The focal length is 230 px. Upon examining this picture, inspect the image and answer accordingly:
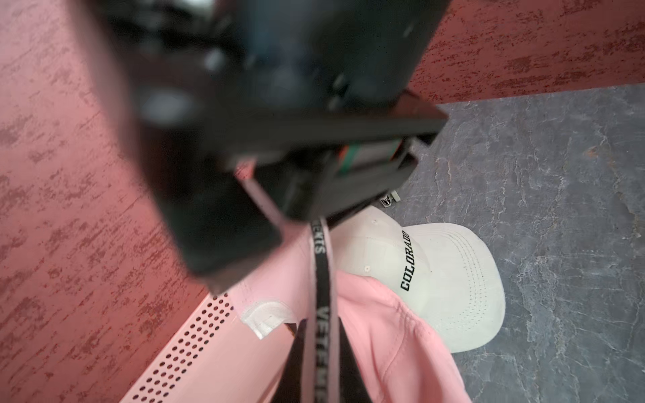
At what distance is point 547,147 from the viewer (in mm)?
350

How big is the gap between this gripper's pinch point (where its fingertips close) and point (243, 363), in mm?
400

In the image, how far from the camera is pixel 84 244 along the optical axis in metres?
0.37

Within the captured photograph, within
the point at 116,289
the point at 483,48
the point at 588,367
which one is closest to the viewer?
the point at 588,367

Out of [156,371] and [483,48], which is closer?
[156,371]

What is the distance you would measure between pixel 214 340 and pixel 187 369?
65 mm

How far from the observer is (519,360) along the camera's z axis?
0.23 metres

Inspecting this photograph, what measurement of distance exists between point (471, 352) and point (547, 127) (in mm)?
357

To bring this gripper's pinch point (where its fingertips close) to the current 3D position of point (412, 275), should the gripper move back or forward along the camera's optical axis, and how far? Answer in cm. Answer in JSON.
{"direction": "forward", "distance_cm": 18.9}

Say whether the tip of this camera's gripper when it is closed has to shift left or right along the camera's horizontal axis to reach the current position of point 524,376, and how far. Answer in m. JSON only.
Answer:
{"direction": "right", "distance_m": 0.201}

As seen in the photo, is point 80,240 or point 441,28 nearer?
point 80,240

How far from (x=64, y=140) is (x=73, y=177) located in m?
0.05

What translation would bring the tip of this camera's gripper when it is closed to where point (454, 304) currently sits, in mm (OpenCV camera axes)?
(163, 67, 179)

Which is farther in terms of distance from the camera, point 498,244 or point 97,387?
point 97,387

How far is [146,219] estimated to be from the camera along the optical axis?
1.355 ft

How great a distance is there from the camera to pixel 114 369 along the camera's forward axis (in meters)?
0.43

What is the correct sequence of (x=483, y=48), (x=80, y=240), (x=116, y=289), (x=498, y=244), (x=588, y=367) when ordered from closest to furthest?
(x=588, y=367)
(x=498, y=244)
(x=80, y=240)
(x=116, y=289)
(x=483, y=48)

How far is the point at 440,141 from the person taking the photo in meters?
0.48

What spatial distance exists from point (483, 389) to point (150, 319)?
551mm

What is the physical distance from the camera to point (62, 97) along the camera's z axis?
325 millimetres

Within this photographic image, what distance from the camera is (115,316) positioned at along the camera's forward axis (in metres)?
0.41

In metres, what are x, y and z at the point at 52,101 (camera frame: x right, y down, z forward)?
(-0.378, -0.130, 0.320)

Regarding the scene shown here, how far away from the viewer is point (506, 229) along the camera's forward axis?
31.0cm

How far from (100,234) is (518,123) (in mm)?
746

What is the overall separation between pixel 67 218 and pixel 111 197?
6.0cm

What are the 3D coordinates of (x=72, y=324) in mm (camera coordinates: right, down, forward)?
(-415, 195, 380)

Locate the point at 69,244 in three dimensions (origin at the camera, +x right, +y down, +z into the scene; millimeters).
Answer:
(-397, 66, 358)
